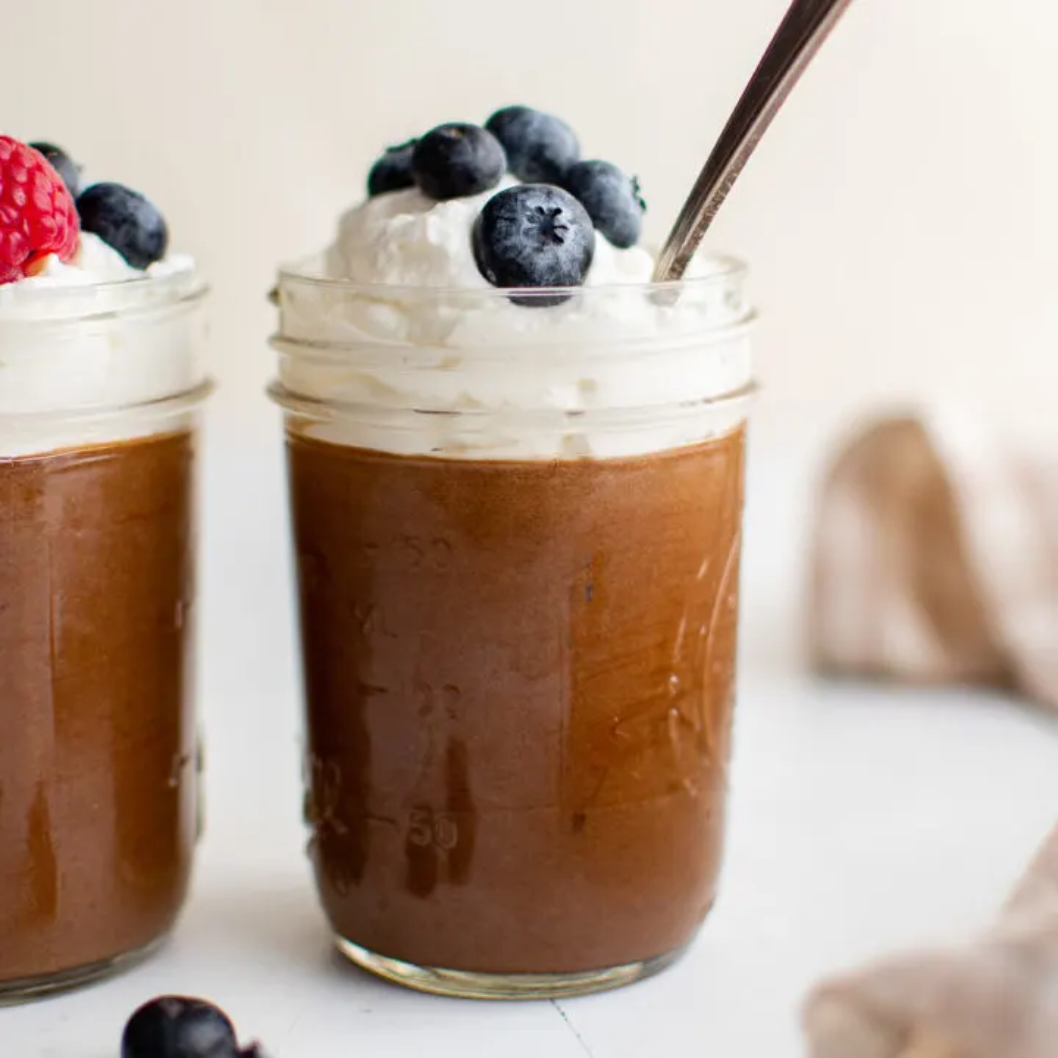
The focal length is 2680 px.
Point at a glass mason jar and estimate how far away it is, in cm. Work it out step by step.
Location: (513, 620)
Opposite edges: (513, 991), (525, 291)
Apparent span = √((525 − 513)² + (991 − 291)²) = 700 px
Actual span ≈ 9.7 cm
Depth = focal length × actual span ÷ apparent span = 2680 × 9.7 ÷ 700 = 37.1 cm
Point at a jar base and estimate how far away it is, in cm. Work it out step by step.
Location: (500, 980)
Opposite edges: (338, 948), (667, 966)
Apparent span = √((667 − 338)² + (966 − 948)²) = 329 px
Actual span ≈ 4.6 cm
Depth = focal length × actual span ÷ apparent span = 2680 × 4.6 ÷ 329 = 37.5 cm
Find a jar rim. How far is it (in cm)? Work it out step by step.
Location: (326, 281)
Opposite edges: (278, 281), (745, 272)
Apparent span = √((745 − 278)² + (281 − 272)²) = 467 px
Actual span ≈ 6.5 cm
Depth = focal length × actual span ÷ apparent span = 2680 × 6.5 ÷ 467 = 37.3 cm
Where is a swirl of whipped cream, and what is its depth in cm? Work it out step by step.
Location: (494, 351)
Opposite edges: (282, 325), (750, 369)
Apparent span = √((750 − 282)² + (369 − 325)²) = 470 px
Actual span ≈ 6.3 cm
Depth = focal length × actual span ÷ apparent span = 2680 × 6.3 ÷ 470 = 35.9 cm
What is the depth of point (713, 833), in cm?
39.1
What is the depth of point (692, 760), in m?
0.383
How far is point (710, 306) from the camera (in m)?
0.369
